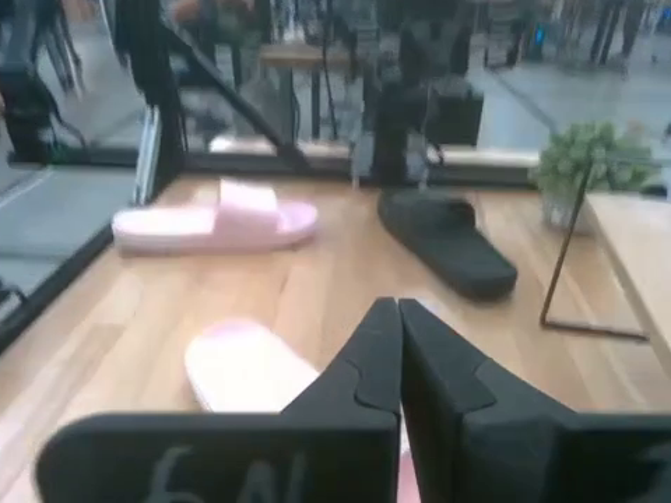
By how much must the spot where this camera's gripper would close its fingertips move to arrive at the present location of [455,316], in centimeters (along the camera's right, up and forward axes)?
(10.7, -4.8, 35.3)

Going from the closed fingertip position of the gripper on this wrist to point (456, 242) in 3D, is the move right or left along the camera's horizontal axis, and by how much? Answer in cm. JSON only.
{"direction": "right", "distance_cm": 12.6}

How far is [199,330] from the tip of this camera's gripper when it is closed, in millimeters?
366

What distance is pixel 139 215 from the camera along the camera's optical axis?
0.57 metres

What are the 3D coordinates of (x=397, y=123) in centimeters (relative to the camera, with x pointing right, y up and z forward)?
(9.4, 19.2, 68.3)

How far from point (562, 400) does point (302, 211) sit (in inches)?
14.27

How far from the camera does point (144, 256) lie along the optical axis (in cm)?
54.8

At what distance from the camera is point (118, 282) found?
50.4 centimetres

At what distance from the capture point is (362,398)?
63 mm

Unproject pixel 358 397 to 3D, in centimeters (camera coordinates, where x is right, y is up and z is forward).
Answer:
(0.3, -2.0, 6.3)

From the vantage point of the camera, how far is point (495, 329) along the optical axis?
0.45 meters

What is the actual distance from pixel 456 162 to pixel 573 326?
15.36 inches

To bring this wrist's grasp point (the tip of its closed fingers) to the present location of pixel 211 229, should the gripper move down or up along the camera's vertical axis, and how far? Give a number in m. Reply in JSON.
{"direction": "up", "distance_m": 0.043}

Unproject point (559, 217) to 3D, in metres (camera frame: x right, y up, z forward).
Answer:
(0.300, 0.046, 0.599)

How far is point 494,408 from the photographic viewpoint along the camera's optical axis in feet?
0.20

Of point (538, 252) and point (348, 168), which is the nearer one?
point (538, 252)

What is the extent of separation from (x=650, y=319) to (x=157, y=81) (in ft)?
2.19

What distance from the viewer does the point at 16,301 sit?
44.8cm

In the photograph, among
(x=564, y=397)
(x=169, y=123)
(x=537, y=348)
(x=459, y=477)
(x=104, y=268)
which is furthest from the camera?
(x=169, y=123)

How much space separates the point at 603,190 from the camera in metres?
0.54

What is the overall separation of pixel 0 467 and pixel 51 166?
578 millimetres

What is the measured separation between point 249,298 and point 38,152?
1.672 ft

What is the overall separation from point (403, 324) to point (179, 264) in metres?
0.48

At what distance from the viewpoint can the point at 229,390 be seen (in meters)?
0.34

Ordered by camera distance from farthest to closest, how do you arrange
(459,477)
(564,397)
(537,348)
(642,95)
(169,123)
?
(642,95) > (169,123) > (537,348) > (564,397) > (459,477)

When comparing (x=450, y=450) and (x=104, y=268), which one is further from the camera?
(x=104, y=268)

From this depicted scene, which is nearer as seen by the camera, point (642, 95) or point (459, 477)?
point (459, 477)
